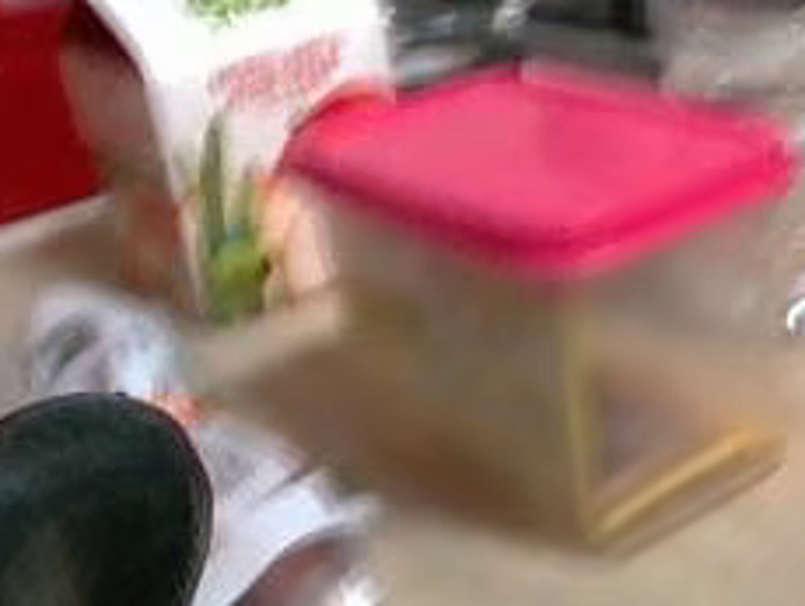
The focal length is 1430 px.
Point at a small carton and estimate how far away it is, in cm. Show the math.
Location: (222, 22)
Edges: (80, 131), (387, 59)
Apparent size = √((387 − 80)² + (131 − 59)²) = 315 px
Real size ≈ 8.7 cm
Distance = focal length × real size ÷ apparent size = 1430 × 8.7 ÷ 315 = 39.5 cm
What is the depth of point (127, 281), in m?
0.412
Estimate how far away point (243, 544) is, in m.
0.224
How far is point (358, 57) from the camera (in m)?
0.374
